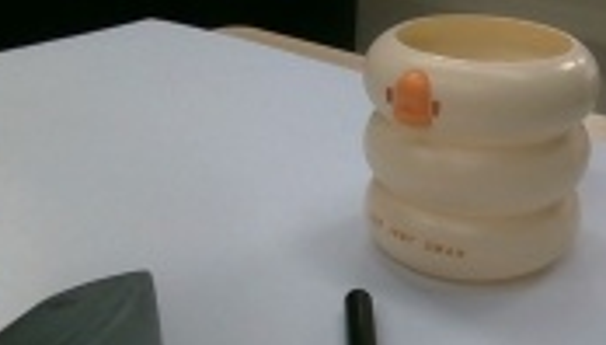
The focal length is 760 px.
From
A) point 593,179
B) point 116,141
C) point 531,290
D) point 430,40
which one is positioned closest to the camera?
point 531,290

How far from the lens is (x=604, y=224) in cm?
37.0

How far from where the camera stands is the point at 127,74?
24.02 inches

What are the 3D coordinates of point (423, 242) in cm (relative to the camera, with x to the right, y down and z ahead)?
(5.2, 3.0, 32.2)

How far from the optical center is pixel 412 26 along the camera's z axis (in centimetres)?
34.9

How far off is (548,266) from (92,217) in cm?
22.4

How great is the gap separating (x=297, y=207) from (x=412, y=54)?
12.6cm

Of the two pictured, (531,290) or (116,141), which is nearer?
(531,290)

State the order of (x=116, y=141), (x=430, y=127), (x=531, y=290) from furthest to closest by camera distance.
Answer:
(x=116, y=141) > (x=531, y=290) > (x=430, y=127)

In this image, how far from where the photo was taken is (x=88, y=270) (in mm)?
355

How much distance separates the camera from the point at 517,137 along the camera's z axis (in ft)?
0.96

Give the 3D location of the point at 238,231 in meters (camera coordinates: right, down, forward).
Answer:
(-0.030, 0.029, 0.380)

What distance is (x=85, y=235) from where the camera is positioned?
0.38 meters

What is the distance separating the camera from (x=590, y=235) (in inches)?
14.22

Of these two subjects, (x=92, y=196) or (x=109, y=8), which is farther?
(x=109, y=8)

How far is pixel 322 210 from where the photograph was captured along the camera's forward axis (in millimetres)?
397

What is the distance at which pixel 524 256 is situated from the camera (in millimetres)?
316

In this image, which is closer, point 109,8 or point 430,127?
point 430,127

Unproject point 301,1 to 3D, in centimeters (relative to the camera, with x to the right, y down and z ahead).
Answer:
(0.5, -33.3, 155.5)

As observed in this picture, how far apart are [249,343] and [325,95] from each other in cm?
29.3

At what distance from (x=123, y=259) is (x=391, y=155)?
132 millimetres

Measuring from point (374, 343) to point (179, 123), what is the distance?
0.27 m

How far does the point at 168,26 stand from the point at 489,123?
1.647 ft
